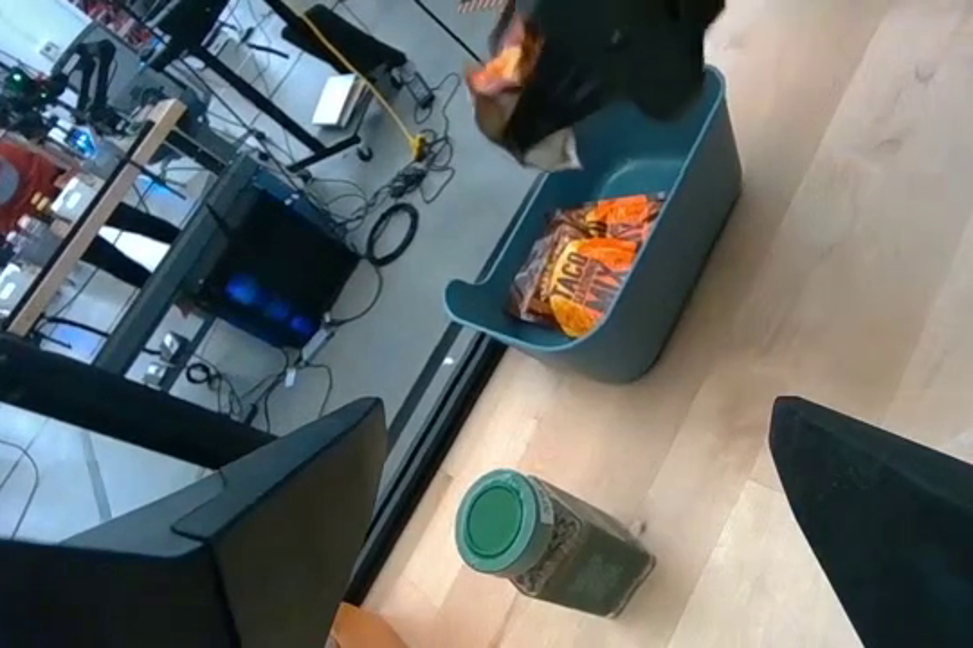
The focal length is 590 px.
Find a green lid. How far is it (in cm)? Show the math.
Position in the image: (534, 539)
Edges: (504, 470), (504, 573)
Size in pixels = 573 - 470 = 103 px
Real size ≈ 4.3 cm
Depth = focal length · real size / size in pixels = 590 · 4.3 / 103 = 24.6 cm
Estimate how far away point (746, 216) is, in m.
0.381
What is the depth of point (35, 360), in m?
1.251
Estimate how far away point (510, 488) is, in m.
0.256
